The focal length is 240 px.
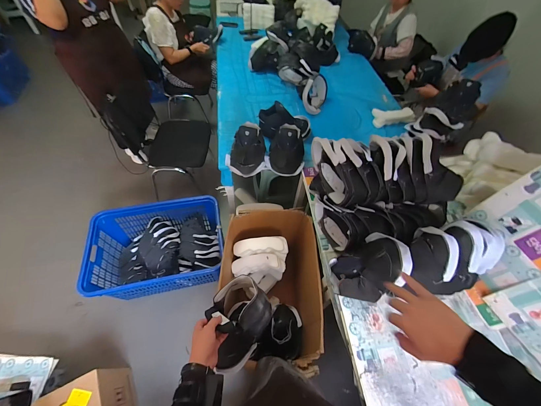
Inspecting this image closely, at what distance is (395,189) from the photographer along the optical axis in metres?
0.87

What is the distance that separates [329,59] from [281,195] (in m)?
1.12

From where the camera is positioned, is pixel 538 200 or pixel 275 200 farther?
pixel 275 200

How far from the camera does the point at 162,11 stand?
1814 mm

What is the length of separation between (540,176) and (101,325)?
2165 mm

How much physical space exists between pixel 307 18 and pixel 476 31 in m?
1.19

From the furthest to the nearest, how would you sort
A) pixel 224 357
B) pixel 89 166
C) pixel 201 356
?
pixel 89 166 > pixel 224 357 > pixel 201 356

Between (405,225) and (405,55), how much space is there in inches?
65.10

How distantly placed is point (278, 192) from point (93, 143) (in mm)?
1628

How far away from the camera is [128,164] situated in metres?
2.08

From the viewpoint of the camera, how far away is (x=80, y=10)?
1371 mm

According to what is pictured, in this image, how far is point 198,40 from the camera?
1890 mm

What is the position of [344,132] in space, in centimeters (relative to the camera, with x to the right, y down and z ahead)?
(44.9, -42.5, 143.9)

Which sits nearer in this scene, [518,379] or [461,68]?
[518,379]

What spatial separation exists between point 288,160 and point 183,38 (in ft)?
5.22

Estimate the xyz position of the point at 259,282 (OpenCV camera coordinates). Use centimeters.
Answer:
(-7.1, 49.5, 148.1)

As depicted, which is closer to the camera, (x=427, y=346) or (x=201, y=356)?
(x=427, y=346)

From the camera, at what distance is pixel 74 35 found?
1.39m

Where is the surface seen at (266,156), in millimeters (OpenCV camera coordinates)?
(-23, -246, 1252)

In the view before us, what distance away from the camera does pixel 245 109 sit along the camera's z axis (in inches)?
58.57

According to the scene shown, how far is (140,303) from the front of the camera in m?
1.60

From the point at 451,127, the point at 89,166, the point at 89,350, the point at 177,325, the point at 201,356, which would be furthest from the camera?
the point at 89,166

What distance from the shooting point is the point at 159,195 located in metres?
1.79
